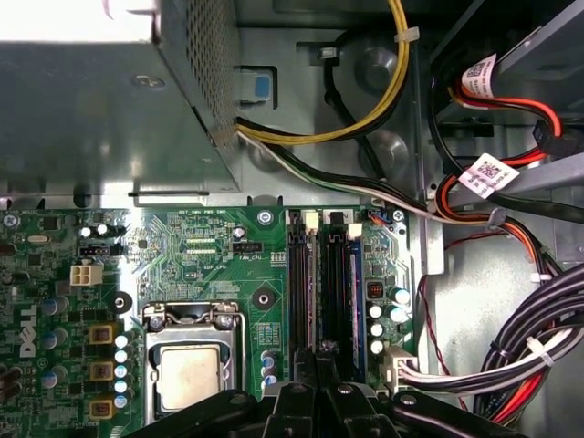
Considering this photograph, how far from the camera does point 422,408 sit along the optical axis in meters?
0.09

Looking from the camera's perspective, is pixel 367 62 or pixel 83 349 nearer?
pixel 83 349

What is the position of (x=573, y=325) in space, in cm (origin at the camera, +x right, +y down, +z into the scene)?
(11.2, 4.0, 14.1)

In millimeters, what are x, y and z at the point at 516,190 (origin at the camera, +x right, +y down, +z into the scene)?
(81, -12, 128)

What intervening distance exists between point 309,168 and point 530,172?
0.10 meters

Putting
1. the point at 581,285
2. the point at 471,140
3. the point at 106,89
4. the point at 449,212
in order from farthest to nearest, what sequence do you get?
the point at 471,140
the point at 449,212
the point at 581,285
the point at 106,89

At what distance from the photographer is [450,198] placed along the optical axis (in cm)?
17.7

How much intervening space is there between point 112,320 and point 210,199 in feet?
0.27

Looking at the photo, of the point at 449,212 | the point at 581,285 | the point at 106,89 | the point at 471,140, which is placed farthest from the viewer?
the point at 471,140

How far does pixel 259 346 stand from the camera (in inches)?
7.53

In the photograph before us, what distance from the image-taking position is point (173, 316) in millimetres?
187

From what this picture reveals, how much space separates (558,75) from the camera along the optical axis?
0.15 m

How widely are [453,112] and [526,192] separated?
7.8 cm

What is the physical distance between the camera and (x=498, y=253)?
21.8 cm

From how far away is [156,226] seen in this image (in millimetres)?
193

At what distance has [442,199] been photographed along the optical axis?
0.18 m

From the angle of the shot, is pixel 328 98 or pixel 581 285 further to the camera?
pixel 328 98

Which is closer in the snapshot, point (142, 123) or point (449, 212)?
point (142, 123)

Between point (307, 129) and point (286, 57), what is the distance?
0.05 metres

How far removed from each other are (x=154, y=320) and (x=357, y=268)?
10.7 centimetres

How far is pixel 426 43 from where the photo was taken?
0.21 metres

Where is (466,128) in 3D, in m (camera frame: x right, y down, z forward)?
(0.103, -0.056, 0.210)

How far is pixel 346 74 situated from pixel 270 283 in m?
0.13
